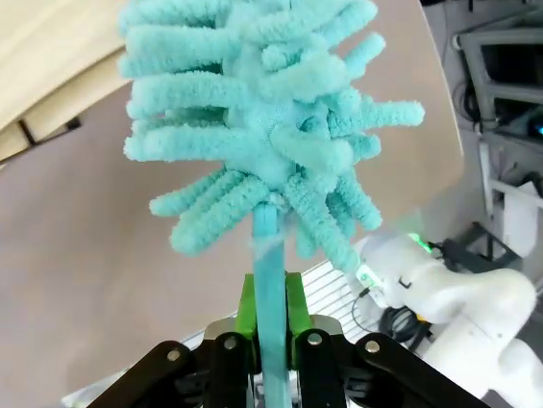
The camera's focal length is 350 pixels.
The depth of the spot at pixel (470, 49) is 143.7 centimetres.
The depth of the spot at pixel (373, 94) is 53.9 centimetres.
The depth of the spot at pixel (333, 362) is 9.6 centimetres.
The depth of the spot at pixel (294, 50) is 9.5 centimetres.
